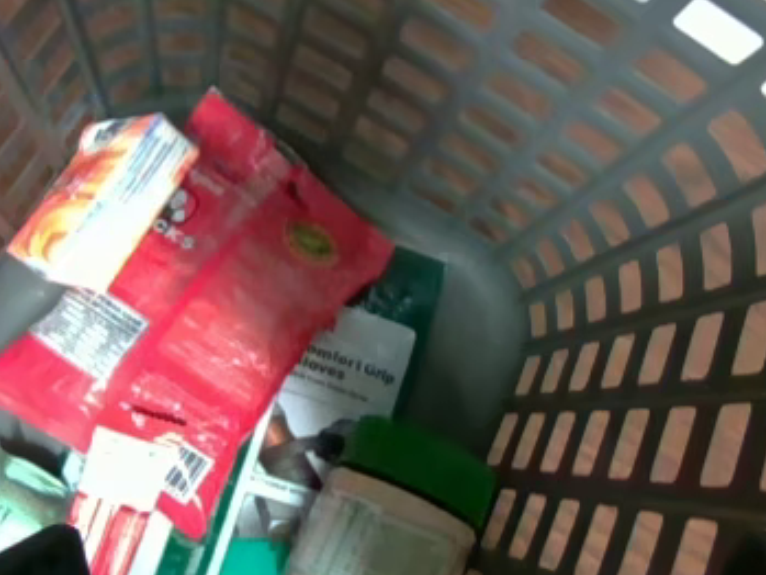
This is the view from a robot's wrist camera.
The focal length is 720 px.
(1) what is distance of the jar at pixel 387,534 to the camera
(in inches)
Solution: approx. 10.6 inches
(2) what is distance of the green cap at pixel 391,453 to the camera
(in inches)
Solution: approx. 11.2 inches
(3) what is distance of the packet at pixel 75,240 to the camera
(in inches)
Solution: approx. 10.7 inches
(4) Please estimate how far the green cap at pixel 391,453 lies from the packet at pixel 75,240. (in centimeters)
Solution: approx. 14.7 centimeters
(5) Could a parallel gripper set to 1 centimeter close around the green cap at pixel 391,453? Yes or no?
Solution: no
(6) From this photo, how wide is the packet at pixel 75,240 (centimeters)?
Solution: approx. 4.1 centimeters
